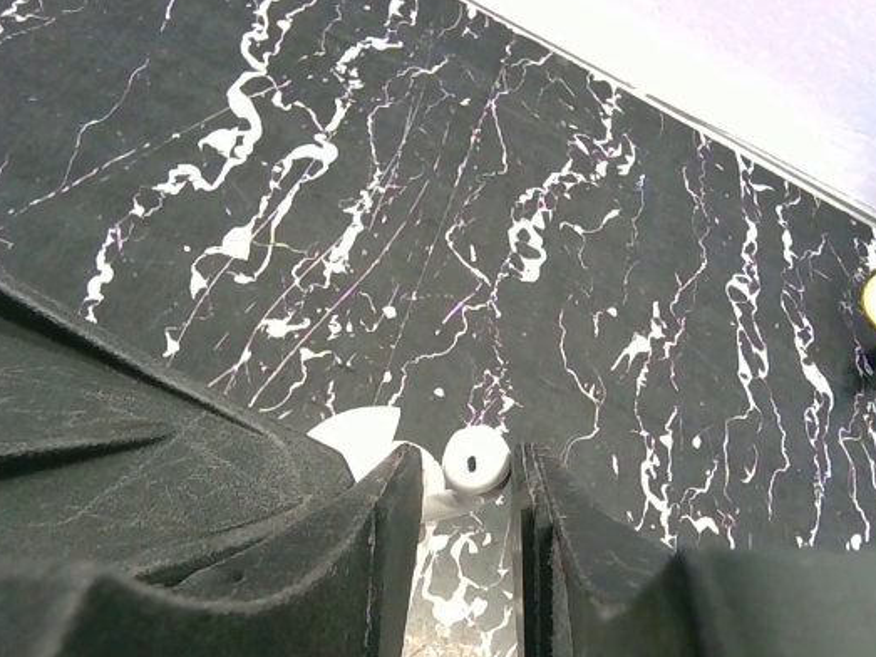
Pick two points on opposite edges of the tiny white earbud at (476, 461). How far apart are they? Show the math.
Real span ≈ 1.5 cm
Edge pixels: (476, 426), (476, 495)
Apparent span = 495 − 426 = 69 px
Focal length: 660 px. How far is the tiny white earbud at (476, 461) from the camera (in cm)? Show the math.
Distance from the camera = focal length × real span / apparent span = 660 × 1.5 / 69 = 14.3 cm
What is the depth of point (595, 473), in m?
0.346
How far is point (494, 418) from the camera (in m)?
0.337
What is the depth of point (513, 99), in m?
0.434
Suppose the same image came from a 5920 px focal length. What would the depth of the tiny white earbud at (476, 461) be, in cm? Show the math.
Distance from the camera = focal length × real span / apparent span = 5920 × 1.5 / 69 = 128.7 cm
